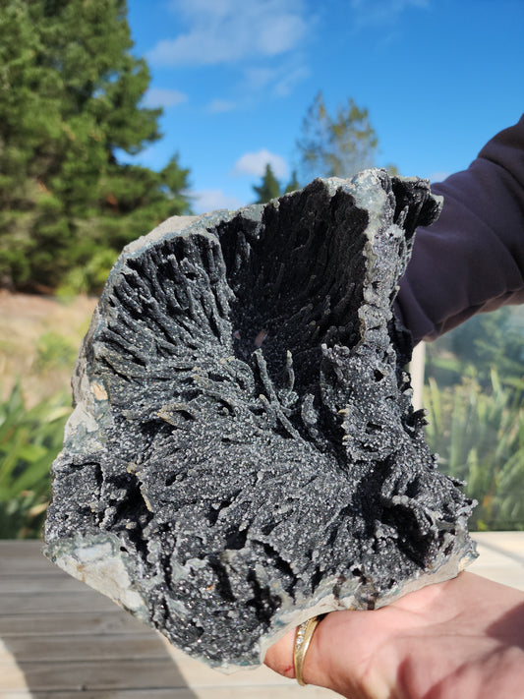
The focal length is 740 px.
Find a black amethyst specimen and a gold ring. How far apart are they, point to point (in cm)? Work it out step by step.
Black amethyst specimen: at (258, 426), depth ≈ 23.9 cm
Gold ring: at (304, 645), depth ≈ 22.8 cm
Gap in the image plane ≈ 6.8 cm
Depth gap = 23.9 - 22.8 = 1.1 cm
Total distance = sqrt(gap in the image plane^2 + depth gap^2) = sqrt(6.8^2 + 1.1^2) = 6.9 cm
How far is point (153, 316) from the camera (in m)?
0.246
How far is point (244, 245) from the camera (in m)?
0.246
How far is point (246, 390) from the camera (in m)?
0.247
